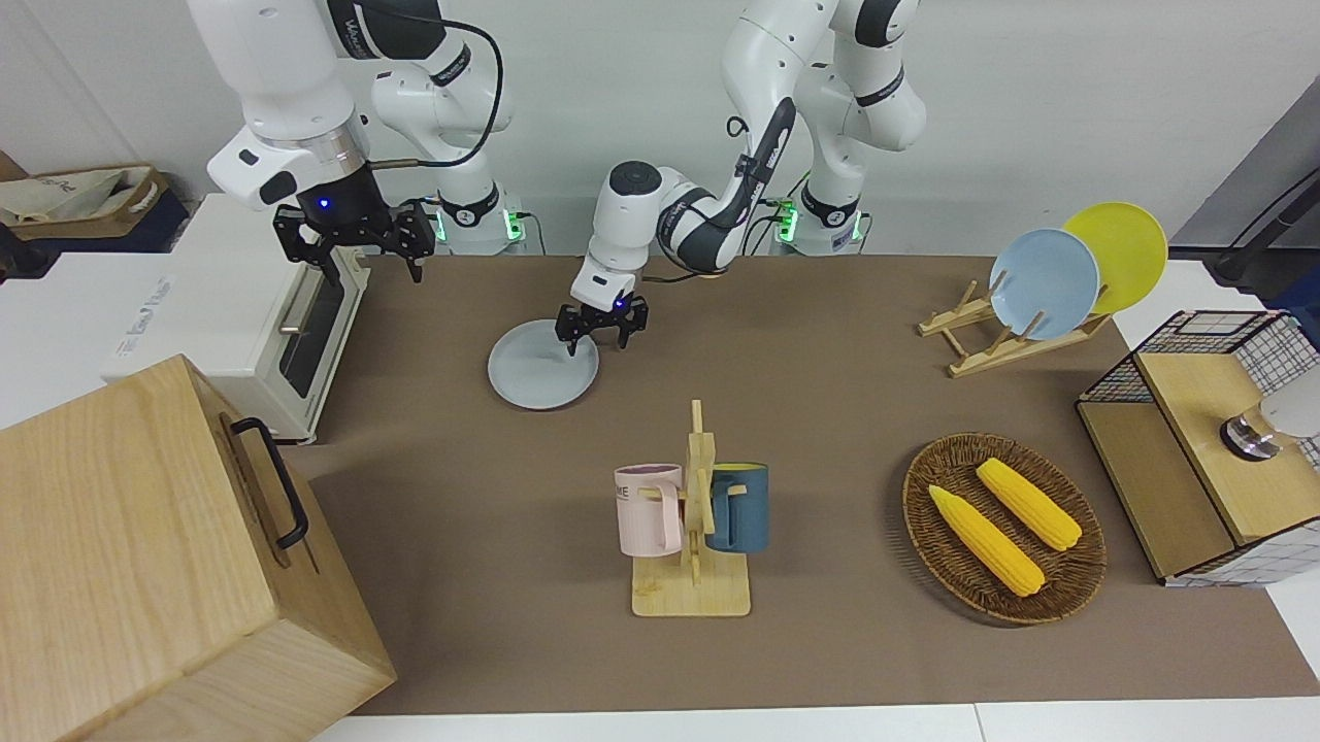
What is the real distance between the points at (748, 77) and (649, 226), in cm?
22.9
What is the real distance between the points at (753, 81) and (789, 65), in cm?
5.2
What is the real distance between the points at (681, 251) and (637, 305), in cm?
16.4
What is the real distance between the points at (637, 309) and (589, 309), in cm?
9.2
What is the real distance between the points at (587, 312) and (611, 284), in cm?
10.7
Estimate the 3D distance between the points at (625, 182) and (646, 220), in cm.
5.6
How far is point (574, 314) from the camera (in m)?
0.994
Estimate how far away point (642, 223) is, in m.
0.847
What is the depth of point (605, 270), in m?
0.904
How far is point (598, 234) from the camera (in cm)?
87.4
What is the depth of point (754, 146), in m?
0.841
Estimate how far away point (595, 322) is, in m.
1.005
